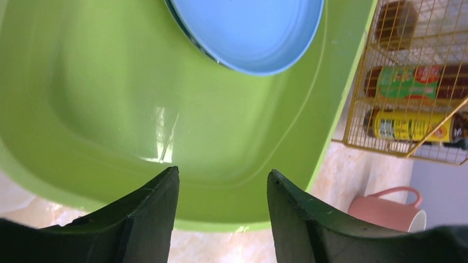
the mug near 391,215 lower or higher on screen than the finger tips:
lower
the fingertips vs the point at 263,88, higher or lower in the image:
lower
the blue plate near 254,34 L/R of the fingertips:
right
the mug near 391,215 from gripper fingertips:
41.9 cm
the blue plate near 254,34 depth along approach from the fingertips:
18.2 cm
